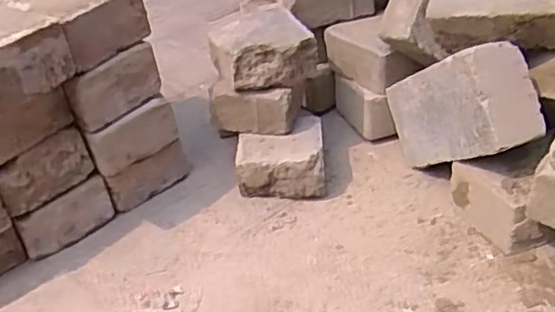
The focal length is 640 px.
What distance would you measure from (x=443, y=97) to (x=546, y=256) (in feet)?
0.63

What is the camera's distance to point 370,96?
810 mm

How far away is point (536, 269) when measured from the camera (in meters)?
0.63

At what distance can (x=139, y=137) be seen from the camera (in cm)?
73.3

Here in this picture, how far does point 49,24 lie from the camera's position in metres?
0.61

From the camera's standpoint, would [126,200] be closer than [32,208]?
No

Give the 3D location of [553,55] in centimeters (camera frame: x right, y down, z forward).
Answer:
(28.3, -10.3, 65.6)

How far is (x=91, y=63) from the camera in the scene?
26.15 inches

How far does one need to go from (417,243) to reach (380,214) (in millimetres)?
64

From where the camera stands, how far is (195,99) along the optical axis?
97.3 centimetres

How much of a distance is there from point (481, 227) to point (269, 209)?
0.790 ft

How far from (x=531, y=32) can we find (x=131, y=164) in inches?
17.75

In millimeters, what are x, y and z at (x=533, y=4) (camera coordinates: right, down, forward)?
(236, -140, 591)

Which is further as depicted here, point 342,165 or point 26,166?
point 342,165

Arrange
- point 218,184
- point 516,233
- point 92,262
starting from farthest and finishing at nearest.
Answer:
point 218,184 → point 92,262 → point 516,233

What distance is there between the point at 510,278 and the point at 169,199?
0.40 metres

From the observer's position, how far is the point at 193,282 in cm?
67.3

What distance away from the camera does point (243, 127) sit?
77.1 centimetres

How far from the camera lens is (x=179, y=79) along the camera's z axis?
1039 mm

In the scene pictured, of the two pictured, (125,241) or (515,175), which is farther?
(125,241)

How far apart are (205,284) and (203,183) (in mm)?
161

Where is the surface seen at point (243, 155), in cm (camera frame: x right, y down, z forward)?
(-3.9, -0.1, 75.3)

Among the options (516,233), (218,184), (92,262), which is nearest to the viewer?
(516,233)
